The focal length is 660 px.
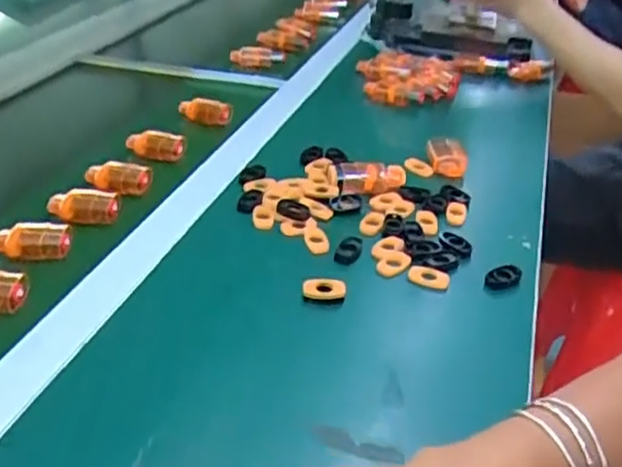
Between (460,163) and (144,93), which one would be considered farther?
(144,93)

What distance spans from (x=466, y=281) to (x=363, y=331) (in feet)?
0.331

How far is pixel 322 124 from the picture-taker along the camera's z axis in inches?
33.70

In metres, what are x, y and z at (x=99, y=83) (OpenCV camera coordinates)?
(-0.370, -0.261, 1.148)

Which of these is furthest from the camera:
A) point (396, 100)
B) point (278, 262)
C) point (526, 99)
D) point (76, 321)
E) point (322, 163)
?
point (526, 99)

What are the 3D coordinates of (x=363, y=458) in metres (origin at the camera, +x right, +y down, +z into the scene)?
(0.031, 0.133, 0.390)

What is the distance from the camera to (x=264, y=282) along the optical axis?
532 millimetres

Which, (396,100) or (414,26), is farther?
(414,26)

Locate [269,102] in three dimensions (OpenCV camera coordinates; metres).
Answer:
(-0.055, -0.173, 0.869)

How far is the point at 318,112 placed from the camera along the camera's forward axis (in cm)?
84.9

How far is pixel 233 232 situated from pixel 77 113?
0.770 m

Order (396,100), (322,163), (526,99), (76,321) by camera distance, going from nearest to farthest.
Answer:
(76,321) → (322,163) → (396,100) → (526,99)

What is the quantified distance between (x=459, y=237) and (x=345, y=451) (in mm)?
251

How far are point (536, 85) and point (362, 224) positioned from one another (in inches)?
20.37

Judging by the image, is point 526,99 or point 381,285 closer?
point 381,285

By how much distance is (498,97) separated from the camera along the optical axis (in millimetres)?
953

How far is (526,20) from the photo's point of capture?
1.032 meters

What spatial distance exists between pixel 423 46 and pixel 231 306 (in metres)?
0.622

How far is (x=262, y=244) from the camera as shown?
1.850 feet

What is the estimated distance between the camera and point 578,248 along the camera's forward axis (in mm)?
950

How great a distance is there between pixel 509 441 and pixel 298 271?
0.253 metres

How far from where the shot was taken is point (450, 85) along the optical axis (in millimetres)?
884

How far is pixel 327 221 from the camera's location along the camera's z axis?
23.19 inches
